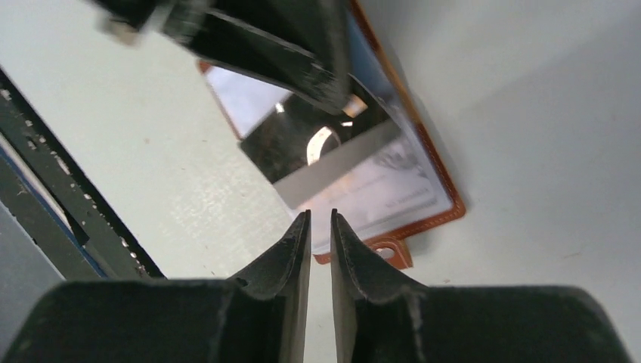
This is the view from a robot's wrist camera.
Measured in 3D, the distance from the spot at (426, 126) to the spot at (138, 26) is 13.7 cm.
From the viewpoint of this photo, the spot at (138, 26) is 10.1 cm away.
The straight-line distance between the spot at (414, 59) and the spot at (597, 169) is 10.3 cm.
